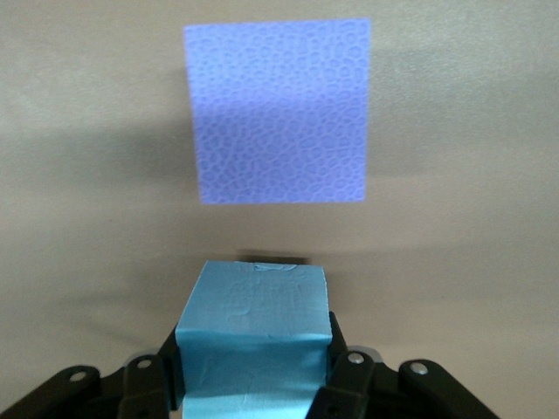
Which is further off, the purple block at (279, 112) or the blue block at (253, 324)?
The purple block
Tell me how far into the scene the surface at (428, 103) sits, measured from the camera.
163 mm
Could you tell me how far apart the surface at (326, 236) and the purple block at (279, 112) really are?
70 mm
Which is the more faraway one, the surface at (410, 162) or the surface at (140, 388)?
The surface at (410, 162)
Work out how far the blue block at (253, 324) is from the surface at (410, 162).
111 mm
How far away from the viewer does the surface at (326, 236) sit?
185 mm
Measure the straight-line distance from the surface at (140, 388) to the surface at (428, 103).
168 mm
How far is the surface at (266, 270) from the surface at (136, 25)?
132 mm
